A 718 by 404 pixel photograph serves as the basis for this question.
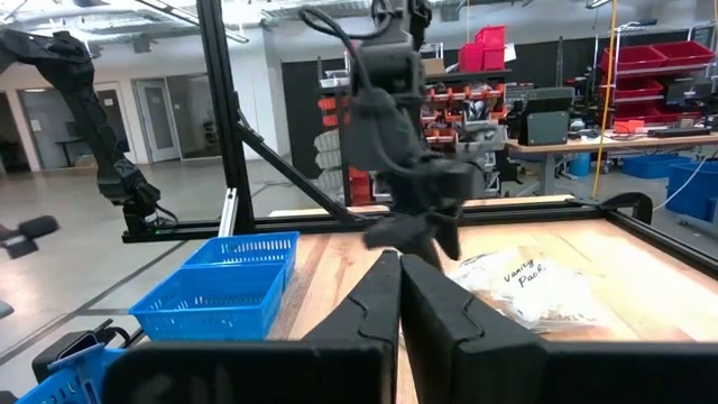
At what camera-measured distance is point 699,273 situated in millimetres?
481

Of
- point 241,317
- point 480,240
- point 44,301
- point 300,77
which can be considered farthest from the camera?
point 300,77

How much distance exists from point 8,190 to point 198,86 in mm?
3030

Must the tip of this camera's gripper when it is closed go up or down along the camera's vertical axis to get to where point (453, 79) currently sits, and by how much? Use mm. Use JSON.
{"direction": "up", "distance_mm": 705}

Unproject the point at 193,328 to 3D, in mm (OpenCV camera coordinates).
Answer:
(-183, 137, 395)

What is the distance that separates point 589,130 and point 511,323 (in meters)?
2.68

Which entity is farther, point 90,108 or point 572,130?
point 572,130

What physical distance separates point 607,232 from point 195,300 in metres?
0.68

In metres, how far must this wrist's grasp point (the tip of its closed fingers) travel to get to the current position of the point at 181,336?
0.38

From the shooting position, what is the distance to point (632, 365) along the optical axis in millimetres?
34

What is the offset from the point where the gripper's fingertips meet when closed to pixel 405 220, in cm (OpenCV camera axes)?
(3.8, 0.1, 28.4)

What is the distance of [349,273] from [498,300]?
232mm

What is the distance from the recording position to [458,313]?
0.218ft

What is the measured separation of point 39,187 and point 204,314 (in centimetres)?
639.0

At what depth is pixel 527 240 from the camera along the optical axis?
630 mm

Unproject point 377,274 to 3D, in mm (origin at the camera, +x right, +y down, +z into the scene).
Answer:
(4, 17, 86)

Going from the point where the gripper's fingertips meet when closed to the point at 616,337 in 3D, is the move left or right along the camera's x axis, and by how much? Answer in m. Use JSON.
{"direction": "right", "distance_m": 0.256}

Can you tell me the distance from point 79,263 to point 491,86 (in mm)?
3485

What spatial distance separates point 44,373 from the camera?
0.33m

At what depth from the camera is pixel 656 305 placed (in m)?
0.42

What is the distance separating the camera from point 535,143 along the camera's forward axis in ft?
6.68

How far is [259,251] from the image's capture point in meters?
0.60

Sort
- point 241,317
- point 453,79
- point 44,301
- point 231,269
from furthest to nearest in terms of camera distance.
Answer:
1. point 44,301
2. point 453,79
3. point 231,269
4. point 241,317

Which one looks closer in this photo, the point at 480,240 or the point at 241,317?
the point at 241,317

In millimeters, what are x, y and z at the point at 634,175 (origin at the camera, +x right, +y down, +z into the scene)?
(2553, -253, 3355)

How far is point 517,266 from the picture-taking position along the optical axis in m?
0.44

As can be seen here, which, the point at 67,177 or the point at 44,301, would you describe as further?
the point at 67,177
